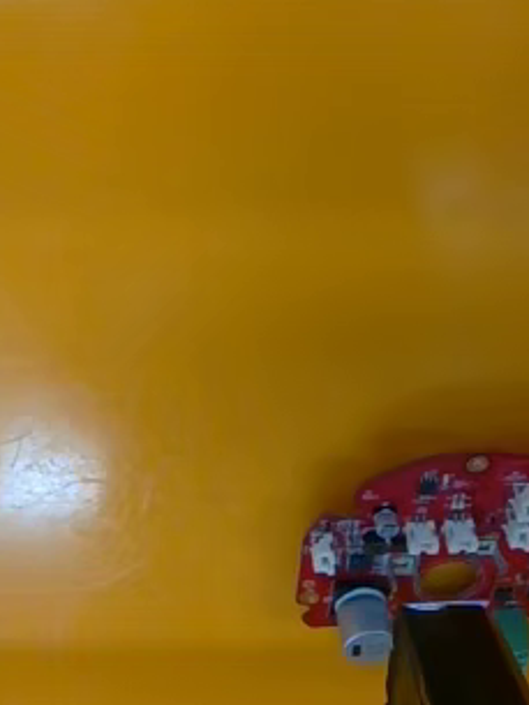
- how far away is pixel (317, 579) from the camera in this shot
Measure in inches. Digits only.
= 11.1
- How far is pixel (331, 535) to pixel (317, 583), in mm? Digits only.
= 20
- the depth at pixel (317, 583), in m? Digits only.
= 0.283
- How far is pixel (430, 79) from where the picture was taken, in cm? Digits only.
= 21.8
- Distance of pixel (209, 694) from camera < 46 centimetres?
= Yes
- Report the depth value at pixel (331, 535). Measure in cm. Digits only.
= 27.1
